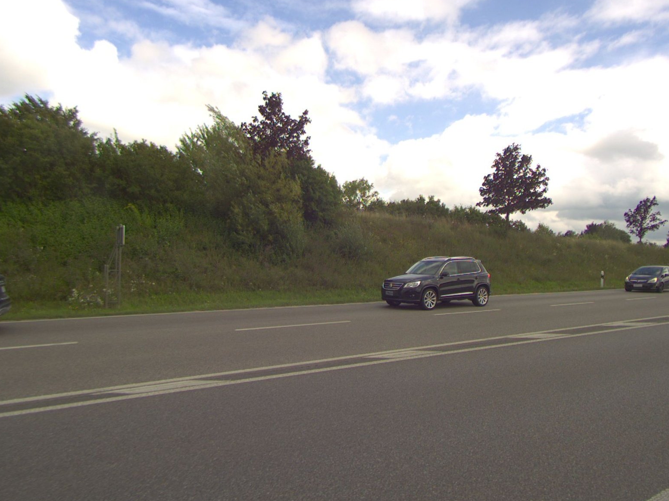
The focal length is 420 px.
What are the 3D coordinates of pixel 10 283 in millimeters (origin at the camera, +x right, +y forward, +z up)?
(-6346, 8119, -621)

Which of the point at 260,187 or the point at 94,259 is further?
the point at 260,187

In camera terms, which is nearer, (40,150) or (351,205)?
(40,150)

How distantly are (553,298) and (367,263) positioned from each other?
27.0 feet

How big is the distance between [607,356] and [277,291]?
12.1 meters

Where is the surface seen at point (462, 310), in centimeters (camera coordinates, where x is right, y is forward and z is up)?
(378, 1267, -171)

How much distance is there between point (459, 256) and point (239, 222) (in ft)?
46.9

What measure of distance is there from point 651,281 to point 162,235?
25.8m

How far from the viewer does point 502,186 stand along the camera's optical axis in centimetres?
3203

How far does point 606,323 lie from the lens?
409 inches

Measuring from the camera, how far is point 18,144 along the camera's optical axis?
1674 cm

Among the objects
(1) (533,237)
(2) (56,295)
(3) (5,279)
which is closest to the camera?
(3) (5,279)

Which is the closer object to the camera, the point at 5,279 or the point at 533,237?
the point at 5,279

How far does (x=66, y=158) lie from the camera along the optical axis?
16852 mm

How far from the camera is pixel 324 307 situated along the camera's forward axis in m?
12.8

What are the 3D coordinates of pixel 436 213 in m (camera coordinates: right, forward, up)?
(8.57, 36.08, 3.01)

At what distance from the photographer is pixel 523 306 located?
13.9 metres

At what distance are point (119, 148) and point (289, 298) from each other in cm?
1034

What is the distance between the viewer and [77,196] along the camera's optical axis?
17445 millimetres

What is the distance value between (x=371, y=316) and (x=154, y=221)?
11564mm

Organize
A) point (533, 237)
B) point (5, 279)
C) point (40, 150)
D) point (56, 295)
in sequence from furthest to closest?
1. point (533, 237)
2. point (40, 150)
3. point (56, 295)
4. point (5, 279)

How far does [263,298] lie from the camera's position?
48.2 ft

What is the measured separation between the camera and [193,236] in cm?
1818
